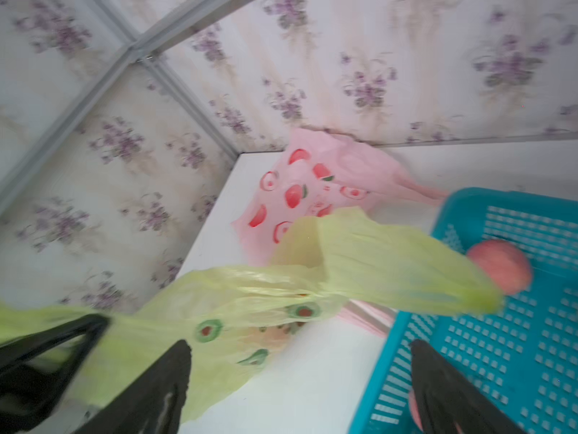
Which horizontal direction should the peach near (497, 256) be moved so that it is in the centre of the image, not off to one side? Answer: Left
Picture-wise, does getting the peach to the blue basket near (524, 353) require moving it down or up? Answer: Down
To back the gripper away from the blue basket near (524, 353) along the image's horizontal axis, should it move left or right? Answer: Left
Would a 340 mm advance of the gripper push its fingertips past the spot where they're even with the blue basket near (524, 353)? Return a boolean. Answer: True
